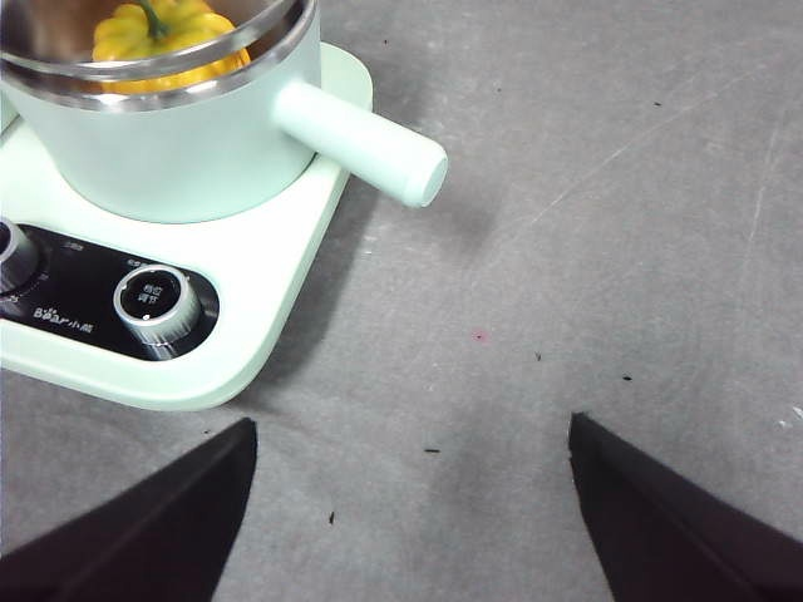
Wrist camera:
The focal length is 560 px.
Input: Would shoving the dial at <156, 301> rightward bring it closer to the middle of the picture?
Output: Yes
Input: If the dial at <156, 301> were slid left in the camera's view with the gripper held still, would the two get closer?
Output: No
